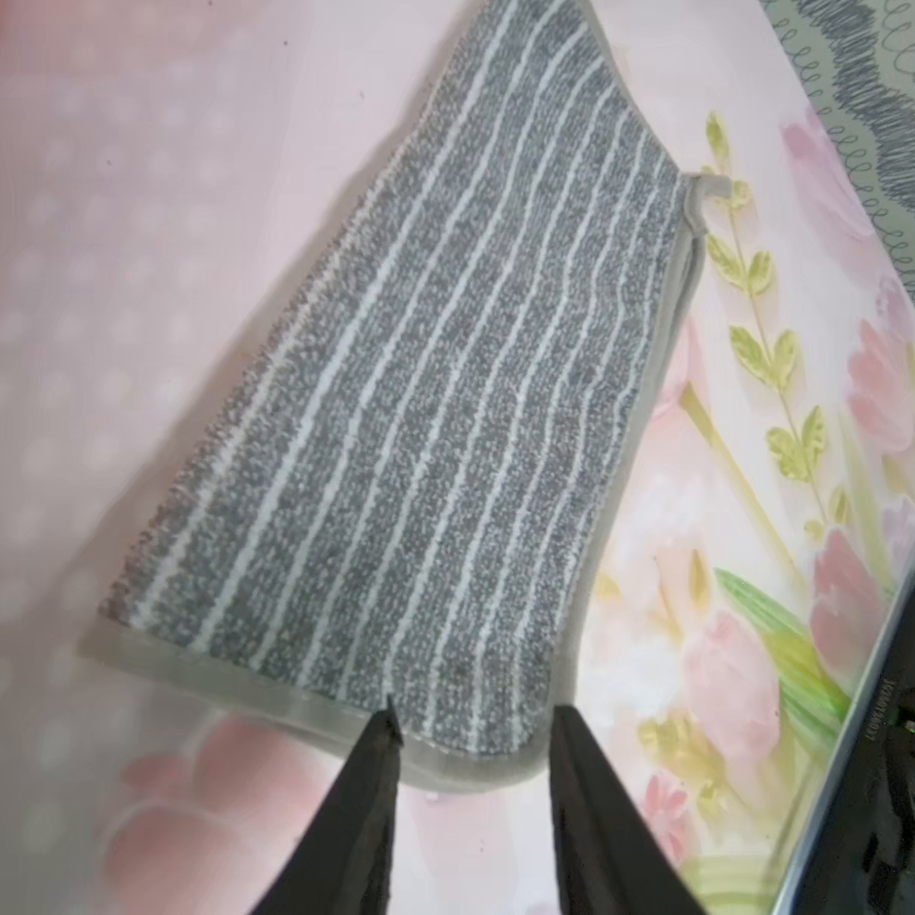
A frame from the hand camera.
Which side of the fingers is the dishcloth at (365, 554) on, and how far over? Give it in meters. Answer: Around 0.031 m left.
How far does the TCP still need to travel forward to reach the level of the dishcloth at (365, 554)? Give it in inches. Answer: Roughly 2.0 in.
